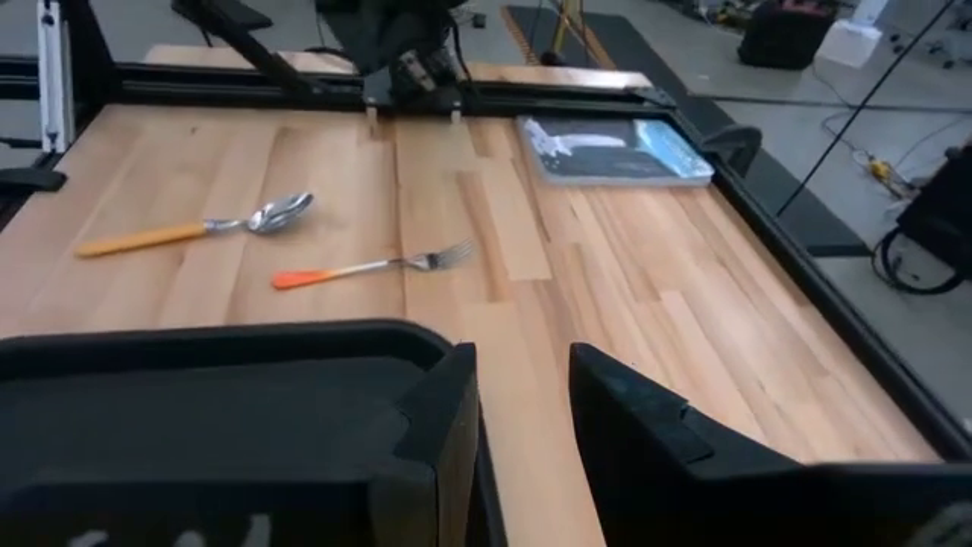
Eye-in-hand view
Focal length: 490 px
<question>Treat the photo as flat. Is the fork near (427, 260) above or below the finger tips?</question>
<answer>In the photo, the fork near (427, 260) is above the finger tips.</answer>
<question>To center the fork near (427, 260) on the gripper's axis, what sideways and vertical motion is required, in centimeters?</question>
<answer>In the tool frame, pointing the fingers straight at the fork near (427, 260) calls for a shift of 6.3 centimeters to the left and 8.9 centimeters down.</answer>
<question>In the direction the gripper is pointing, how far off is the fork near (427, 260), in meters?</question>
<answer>0.332 meters ahead.</answer>
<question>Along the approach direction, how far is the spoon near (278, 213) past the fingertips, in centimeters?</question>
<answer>About 35.0 centimeters.</answer>
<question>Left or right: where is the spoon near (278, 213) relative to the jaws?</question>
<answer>left</answer>
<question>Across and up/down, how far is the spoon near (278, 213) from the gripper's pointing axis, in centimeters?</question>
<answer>Move the gripper 20.2 centimeters to the left and 4.9 centimeters down.</answer>
